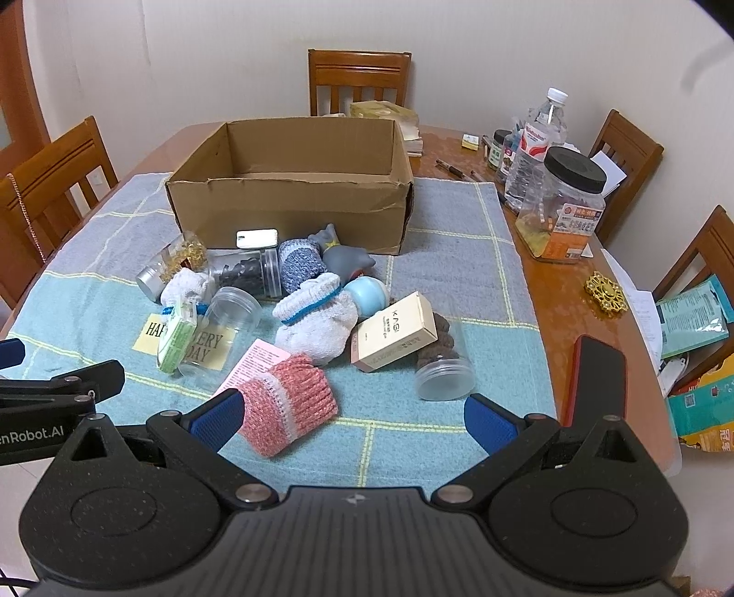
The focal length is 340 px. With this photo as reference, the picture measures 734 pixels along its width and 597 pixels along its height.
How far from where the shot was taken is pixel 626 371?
304mm

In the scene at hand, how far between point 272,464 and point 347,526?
23.8cm

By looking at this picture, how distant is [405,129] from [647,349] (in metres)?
0.56

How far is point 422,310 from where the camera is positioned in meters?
0.28

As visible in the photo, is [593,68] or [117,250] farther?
[593,68]

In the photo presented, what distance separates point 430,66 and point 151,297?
4.159ft

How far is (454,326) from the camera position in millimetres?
355

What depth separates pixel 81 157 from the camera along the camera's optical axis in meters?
0.64

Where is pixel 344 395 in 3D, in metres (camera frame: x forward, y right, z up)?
(0.303, -0.009, -0.072)

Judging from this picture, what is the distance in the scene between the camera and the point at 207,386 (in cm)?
30.2

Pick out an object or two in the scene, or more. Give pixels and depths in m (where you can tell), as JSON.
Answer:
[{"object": "gold ornament", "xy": [606, 292], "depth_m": 0.383}, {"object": "green tissue pack", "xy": [177, 338], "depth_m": 0.279}, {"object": "black-lidded jar", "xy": [564, 207], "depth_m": 0.360}, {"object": "empty clear jar", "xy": [220, 331]}, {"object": "open cardboard box", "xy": [294, 207], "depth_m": 0.366}, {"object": "beige KASI box", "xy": [395, 340], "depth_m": 0.281}]

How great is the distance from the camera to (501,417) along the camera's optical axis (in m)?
0.10

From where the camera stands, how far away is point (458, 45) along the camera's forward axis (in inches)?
37.12

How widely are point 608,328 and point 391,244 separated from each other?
1.021ft

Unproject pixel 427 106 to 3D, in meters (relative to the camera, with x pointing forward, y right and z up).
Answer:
(1.165, 0.291, 0.839)

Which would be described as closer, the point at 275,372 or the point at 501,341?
the point at 275,372

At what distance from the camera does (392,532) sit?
0.05m

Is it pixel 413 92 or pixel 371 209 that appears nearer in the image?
pixel 371 209
